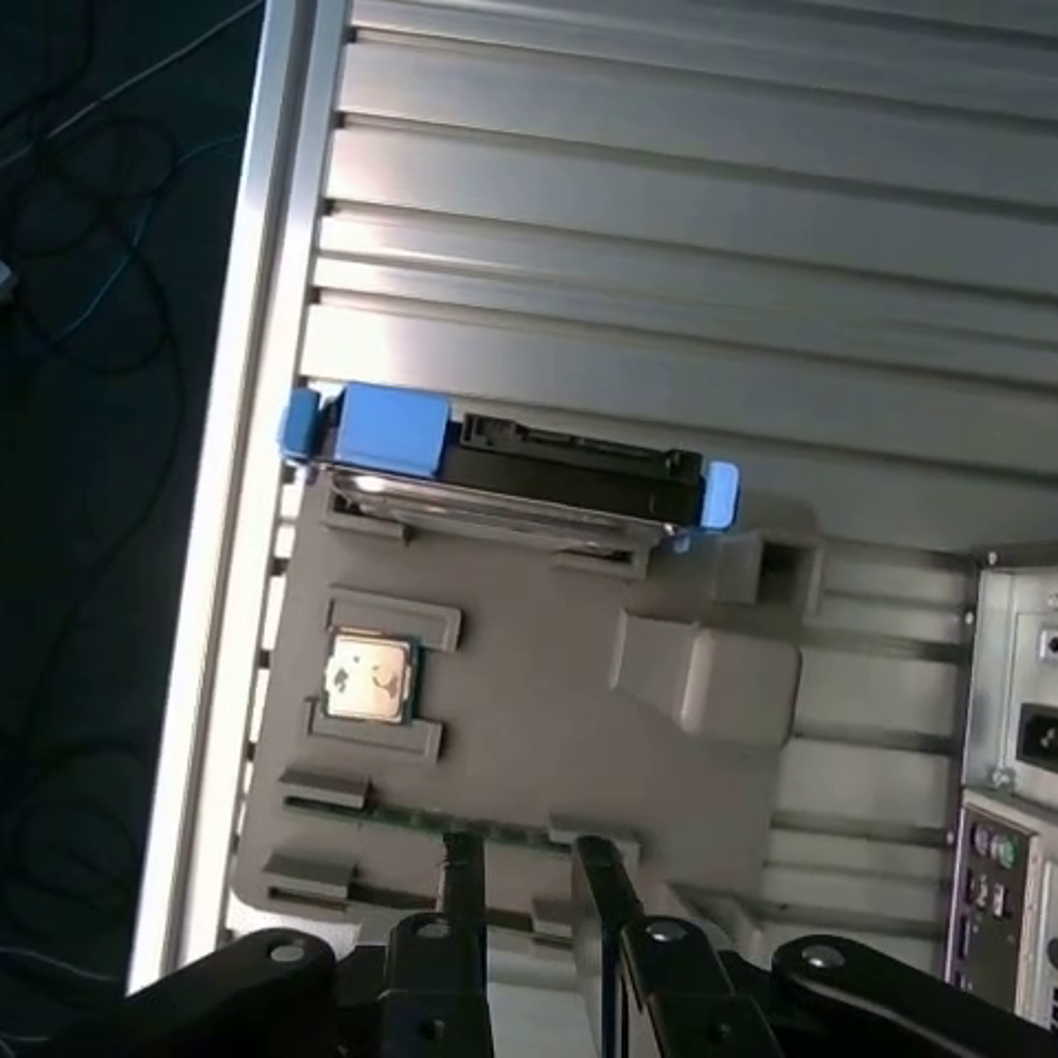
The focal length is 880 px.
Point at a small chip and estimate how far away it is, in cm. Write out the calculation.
Position in the image: (369, 671)
Opposite edges: (364, 720), (374, 635)
Size in the image = sqrt((374 - 364)^2 + (720 - 635)^2) = 86 px
Real size: about 3.5 cm
Distance = focal length * real size / size in the image = 880 * 3.5 / 86 = 35.8 cm
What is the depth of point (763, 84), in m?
0.385
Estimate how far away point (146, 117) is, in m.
1.215
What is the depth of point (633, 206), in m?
0.382
